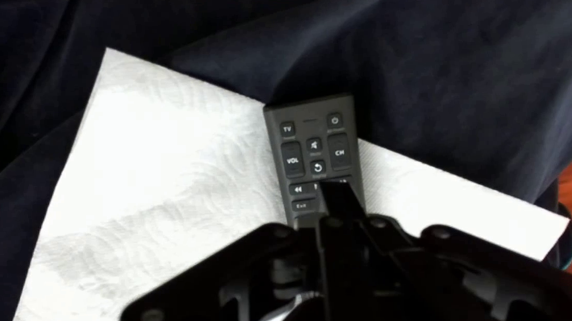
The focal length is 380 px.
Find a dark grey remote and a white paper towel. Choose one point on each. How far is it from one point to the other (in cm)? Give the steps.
Dark grey remote: pixel (312, 130), depth ≈ 20.1 cm
White paper towel: pixel (167, 188), depth ≈ 21.5 cm
Offset across the image ≈ 8.6 cm
Depth offset = 21.5 - 20.1 = 1.4 cm
Distance = √(offset across the image² + depth offset²) = √(8.6² + 1.4²) = 8.7 cm
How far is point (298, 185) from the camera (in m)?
0.206
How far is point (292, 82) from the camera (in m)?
0.217
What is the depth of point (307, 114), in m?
0.200
